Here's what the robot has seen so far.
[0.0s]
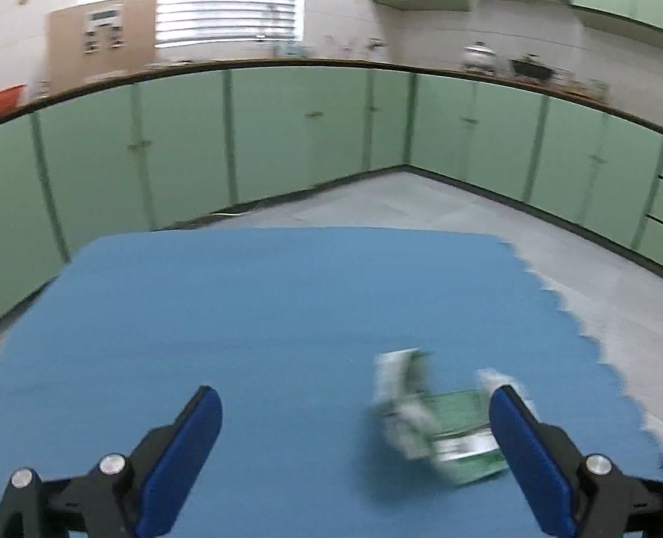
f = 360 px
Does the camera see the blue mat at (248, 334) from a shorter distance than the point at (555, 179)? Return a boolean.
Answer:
true
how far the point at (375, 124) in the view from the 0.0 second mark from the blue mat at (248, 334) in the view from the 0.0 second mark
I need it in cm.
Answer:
220 centimeters
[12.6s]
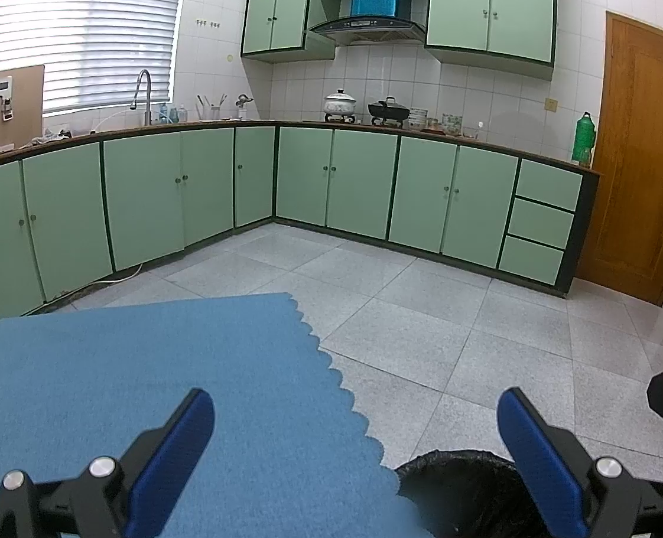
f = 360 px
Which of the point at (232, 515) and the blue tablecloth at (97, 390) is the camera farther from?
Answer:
the blue tablecloth at (97, 390)
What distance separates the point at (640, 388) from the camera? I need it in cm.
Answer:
108 centimeters
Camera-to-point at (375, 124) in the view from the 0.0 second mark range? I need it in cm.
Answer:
222 centimeters
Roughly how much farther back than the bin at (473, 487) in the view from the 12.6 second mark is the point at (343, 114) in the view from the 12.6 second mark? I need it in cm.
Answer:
199 centimeters
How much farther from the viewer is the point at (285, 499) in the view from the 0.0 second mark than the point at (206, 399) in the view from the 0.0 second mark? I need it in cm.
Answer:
6 centimeters
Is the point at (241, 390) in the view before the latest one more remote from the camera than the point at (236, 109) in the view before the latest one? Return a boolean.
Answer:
false
